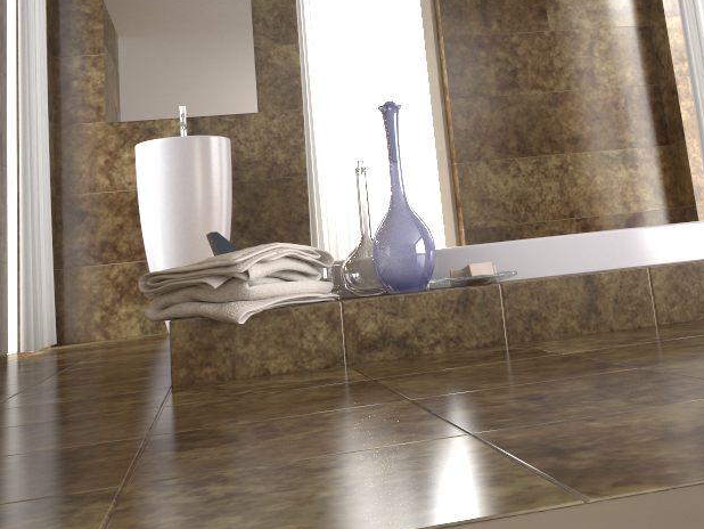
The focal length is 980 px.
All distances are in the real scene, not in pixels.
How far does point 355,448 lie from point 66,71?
4482mm

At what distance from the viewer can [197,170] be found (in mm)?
4768

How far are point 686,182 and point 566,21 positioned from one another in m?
1.13

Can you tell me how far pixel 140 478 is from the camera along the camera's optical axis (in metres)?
1.04

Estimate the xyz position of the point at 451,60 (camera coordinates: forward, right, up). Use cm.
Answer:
(539, 55, 111)

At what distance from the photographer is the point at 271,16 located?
5262mm

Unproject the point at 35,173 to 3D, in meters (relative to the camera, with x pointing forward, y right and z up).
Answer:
(4.22, -1.31, 0.38)

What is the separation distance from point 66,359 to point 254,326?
173 cm

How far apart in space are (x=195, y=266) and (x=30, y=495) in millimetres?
1029

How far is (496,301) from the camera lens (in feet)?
6.87

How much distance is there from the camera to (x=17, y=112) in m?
4.90

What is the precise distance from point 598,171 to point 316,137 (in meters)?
1.60

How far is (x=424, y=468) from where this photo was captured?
0.91 meters

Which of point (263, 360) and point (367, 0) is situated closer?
point (263, 360)

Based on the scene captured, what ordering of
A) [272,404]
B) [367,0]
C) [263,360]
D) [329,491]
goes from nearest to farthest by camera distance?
1. [329,491]
2. [272,404]
3. [263,360]
4. [367,0]

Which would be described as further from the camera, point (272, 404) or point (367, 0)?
point (367, 0)

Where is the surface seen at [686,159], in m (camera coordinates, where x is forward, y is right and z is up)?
(5.36, 1.85, 0.56)

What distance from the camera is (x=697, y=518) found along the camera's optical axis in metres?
0.65

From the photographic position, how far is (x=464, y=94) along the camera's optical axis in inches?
212

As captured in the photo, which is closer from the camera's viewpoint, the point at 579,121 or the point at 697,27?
the point at 697,27

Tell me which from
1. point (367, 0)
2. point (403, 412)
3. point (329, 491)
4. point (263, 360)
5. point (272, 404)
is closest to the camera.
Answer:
point (329, 491)

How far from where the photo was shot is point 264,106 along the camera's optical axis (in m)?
5.25

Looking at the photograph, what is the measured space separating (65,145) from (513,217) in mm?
2369
